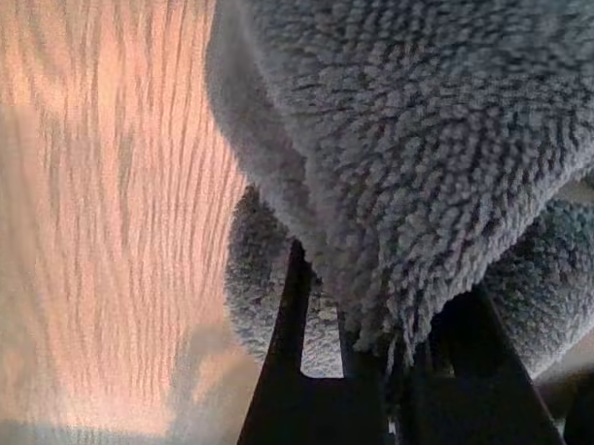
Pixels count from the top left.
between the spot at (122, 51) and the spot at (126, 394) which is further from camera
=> the spot at (126, 394)
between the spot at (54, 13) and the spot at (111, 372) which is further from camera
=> the spot at (111, 372)
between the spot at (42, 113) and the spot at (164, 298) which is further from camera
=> the spot at (164, 298)
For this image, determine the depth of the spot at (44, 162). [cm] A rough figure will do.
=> 37 cm
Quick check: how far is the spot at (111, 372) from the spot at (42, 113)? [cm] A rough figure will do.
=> 30 cm
